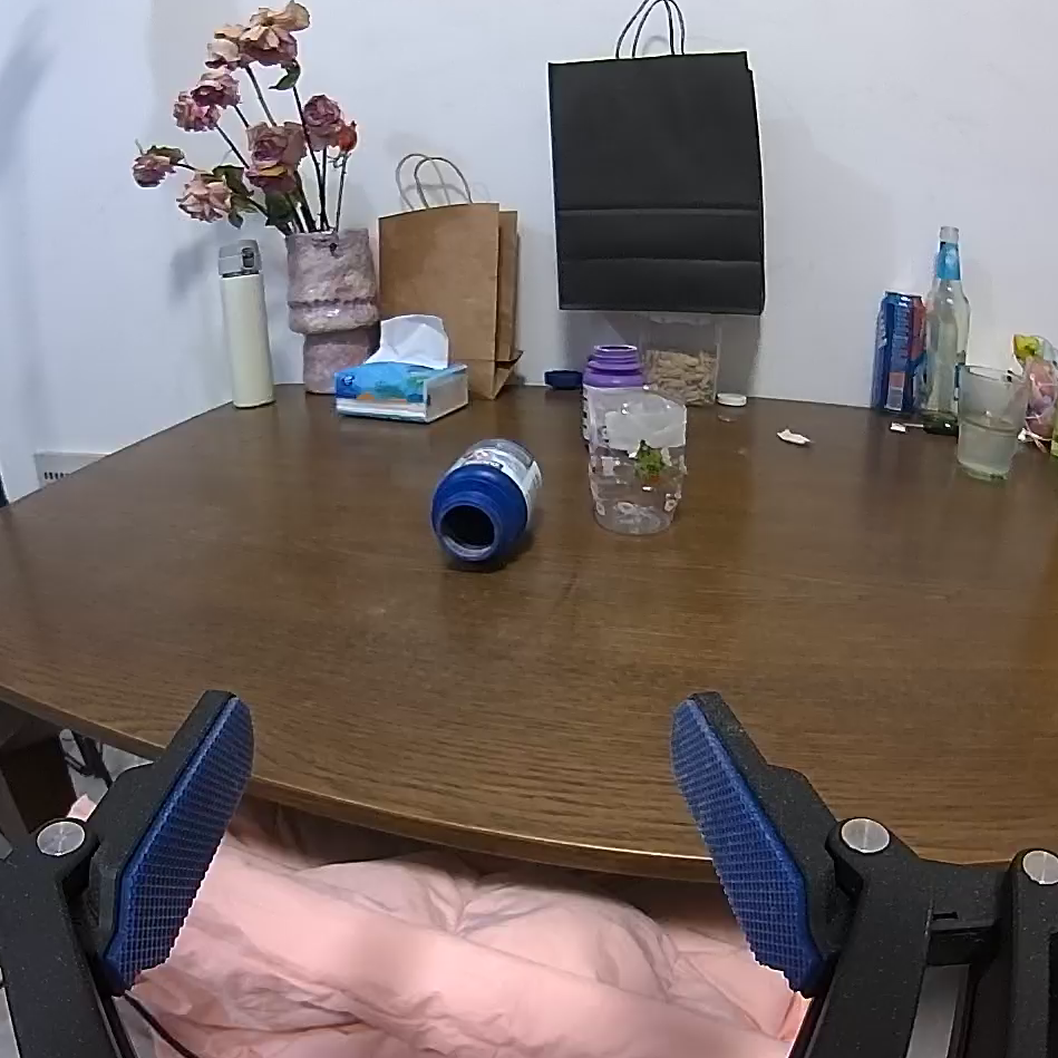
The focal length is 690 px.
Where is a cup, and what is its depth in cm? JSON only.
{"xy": [989, 408], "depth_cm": 53.4}
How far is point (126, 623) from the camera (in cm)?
38.5
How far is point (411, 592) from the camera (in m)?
0.413
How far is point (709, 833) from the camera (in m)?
0.093
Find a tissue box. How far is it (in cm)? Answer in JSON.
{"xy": [376, 388], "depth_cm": 79.6}
